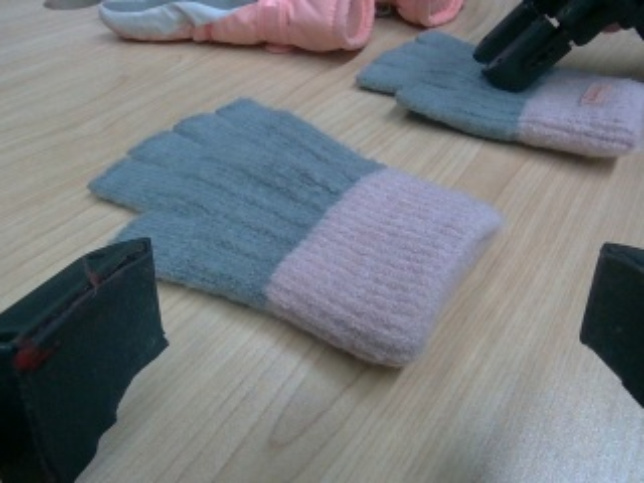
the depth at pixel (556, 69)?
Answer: I'd estimate 261 mm.
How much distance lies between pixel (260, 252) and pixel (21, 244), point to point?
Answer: Around 98 mm.
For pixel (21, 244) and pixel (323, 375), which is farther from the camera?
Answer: Pixel (21, 244), by depth.
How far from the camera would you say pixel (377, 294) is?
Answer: Roughly 134 mm from the viewpoint.
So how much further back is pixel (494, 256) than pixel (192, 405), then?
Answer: About 42 mm.
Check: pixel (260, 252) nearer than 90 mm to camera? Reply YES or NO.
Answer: NO
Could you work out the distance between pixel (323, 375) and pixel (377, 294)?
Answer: Roughly 29 mm in a straight line.
